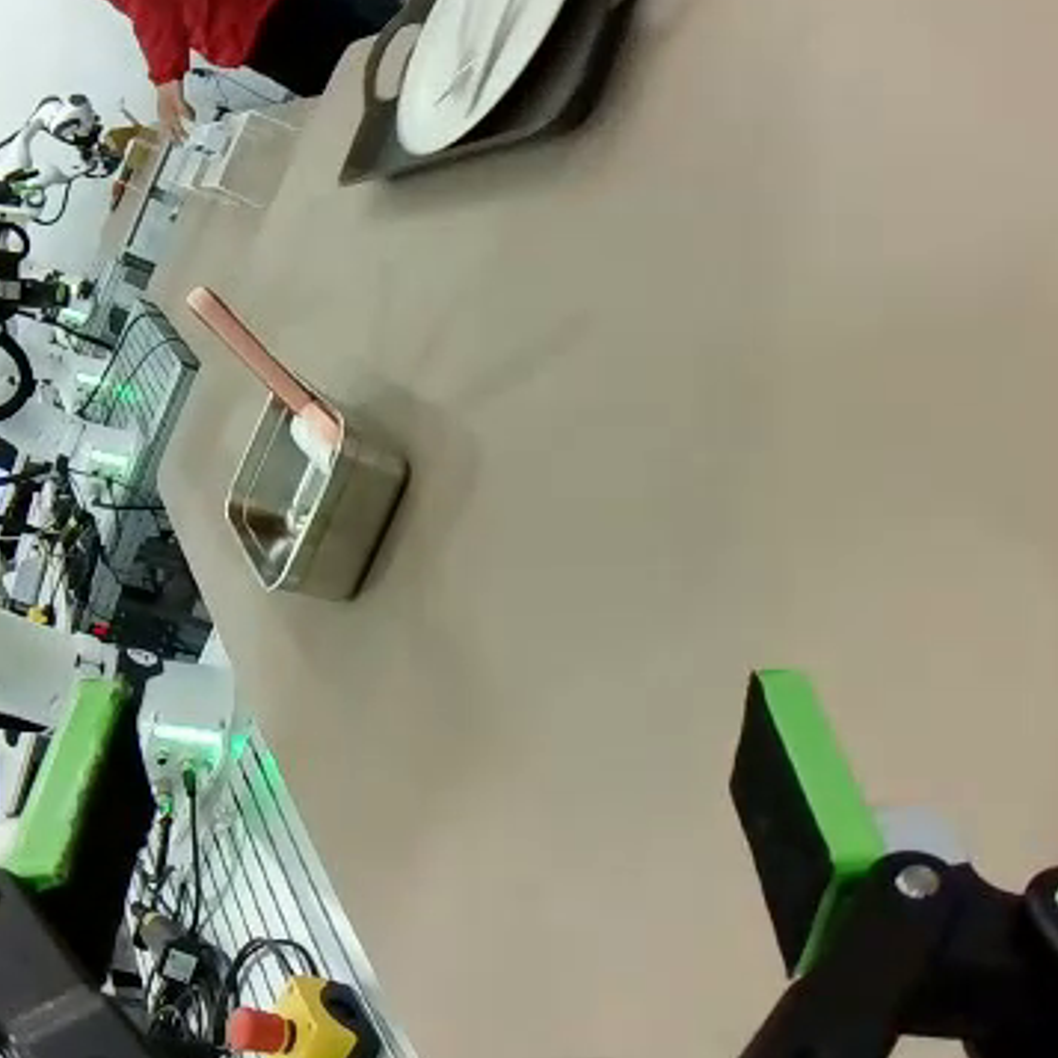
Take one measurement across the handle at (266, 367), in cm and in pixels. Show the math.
Physical size ≈ 11.1 cm
Endpoints: (192, 290), (307, 410)
Size in the image = √((307 - 192)² + (410 - 290)²) = 166 px
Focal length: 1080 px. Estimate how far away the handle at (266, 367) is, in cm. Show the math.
Depth = focal length × physical size / size in the image = 1080 × 11.1 / 166 = 72.2 cm
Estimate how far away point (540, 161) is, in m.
0.695
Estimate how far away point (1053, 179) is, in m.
0.343
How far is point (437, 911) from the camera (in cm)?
50.1
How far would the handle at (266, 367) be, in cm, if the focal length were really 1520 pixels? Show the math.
Depth = focal length × physical size / size in the image = 1520 × 11.1 / 166 = 101.6 cm
